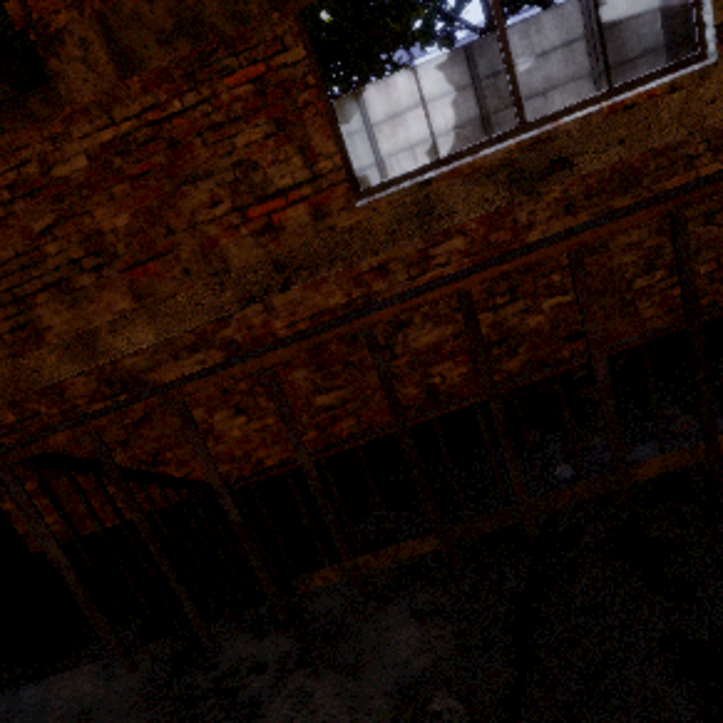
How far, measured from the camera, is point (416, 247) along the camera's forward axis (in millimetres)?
6189

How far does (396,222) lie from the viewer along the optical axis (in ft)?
20.0

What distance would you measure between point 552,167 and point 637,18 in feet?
58.5

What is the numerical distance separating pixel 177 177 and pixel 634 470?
3690mm

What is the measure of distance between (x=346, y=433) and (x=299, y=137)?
2.38 metres

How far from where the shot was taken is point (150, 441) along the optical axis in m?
6.46

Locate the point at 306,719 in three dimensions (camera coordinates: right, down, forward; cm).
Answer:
(-14, 91, 192)

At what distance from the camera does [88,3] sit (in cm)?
527

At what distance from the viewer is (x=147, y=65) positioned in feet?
13.1

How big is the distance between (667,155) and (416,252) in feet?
6.17

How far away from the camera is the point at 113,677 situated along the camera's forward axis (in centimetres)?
228

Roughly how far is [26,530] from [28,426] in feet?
3.42

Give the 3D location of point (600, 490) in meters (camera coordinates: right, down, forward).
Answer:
(1.51, 0.86, 5.29)

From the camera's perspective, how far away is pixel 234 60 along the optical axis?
553 cm

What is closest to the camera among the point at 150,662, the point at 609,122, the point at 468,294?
the point at 468,294

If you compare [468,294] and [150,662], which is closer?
[468,294]

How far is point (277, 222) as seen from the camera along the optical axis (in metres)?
5.96

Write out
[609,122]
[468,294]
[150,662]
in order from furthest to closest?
[609,122] > [150,662] > [468,294]

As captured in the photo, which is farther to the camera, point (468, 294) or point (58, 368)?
point (58, 368)

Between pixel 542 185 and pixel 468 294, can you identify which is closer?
pixel 468 294

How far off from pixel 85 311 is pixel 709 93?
4729 millimetres

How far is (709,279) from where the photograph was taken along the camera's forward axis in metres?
6.62

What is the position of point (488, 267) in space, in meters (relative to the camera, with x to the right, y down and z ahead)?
(0.28, -0.21, 1.94)
